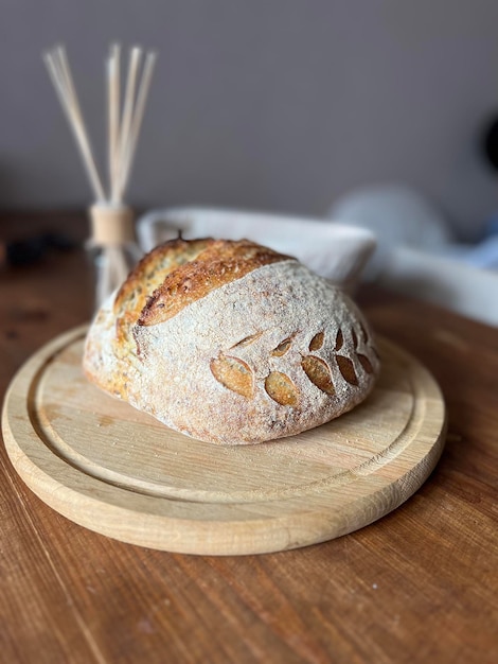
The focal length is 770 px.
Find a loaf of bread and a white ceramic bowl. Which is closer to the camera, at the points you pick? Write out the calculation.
Loaf of bread: pixel (232, 343), depth: about 52.7 cm
White ceramic bowl: pixel (270, 232), depth: about 82.1 cm
Depths: 52.7 < 82.1
Closer to the camera: loaf of bread
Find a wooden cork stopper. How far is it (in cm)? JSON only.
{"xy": [111, 225], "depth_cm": 68.7}
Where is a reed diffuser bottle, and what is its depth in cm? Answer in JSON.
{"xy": [121, 155], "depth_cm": 67.2}
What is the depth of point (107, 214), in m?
0.68
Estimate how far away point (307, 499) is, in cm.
49.1
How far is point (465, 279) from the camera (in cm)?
87.7
